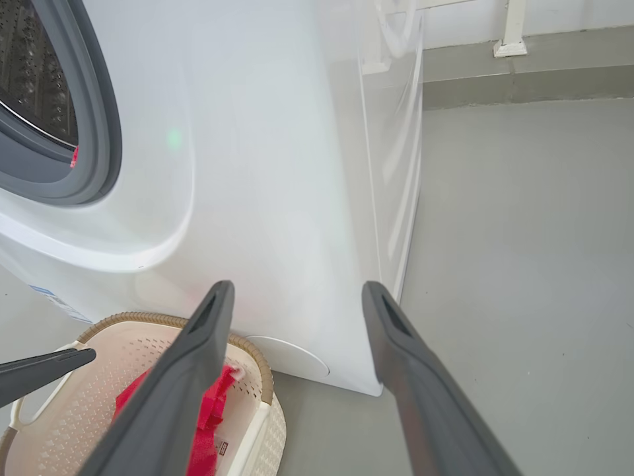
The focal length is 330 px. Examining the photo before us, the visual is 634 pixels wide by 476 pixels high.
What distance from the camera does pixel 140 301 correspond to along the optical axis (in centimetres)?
37.5

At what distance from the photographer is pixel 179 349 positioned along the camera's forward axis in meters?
0.069

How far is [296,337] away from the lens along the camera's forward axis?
0.310 m

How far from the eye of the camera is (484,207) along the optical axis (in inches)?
21.54

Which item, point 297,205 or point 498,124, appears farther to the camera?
point 498,124

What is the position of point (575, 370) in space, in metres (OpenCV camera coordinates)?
(0.278, 0.143, 0.364)

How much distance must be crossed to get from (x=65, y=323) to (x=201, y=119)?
652 millimetres

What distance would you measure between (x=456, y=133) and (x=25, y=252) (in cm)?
77.1

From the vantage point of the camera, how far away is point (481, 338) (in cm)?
40.7

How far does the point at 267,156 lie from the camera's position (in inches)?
6.24

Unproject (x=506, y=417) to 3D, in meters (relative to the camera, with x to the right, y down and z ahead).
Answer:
(0.196, 0.186, 0.346)

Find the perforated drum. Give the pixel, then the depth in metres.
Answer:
(4,59), 0.354 metres

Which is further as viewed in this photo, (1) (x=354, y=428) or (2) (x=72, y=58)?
(1) (x=354, y=428)

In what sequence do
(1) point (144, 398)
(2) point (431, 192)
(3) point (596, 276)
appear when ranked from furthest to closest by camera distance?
(2) point (431, 192)
(3) point (596, 276)
(1) point (144, 398)

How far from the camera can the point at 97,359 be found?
382mm

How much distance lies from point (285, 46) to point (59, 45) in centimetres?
13.8

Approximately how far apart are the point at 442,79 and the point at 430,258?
1.486ft

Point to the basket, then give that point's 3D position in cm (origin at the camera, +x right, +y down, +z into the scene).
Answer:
(83, 403), at (-29.2, 20.8, 36.9)

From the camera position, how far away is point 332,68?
0.129 meters
